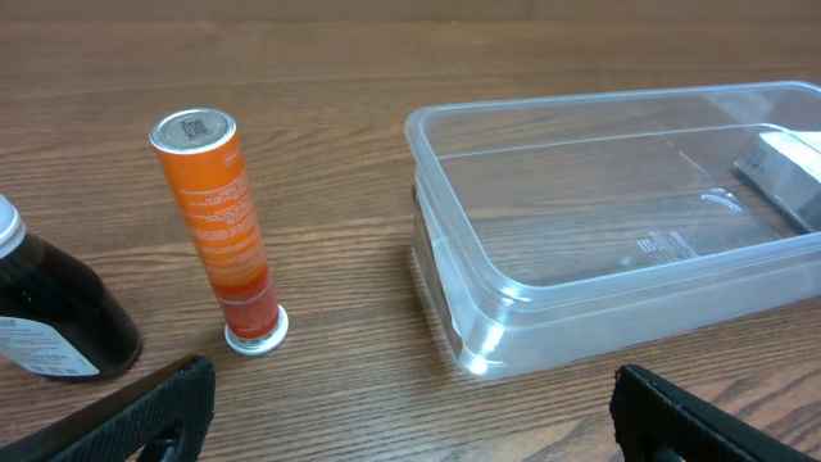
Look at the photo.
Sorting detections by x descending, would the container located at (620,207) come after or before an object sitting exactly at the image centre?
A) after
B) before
B
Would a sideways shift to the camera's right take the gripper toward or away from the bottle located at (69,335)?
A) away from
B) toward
A
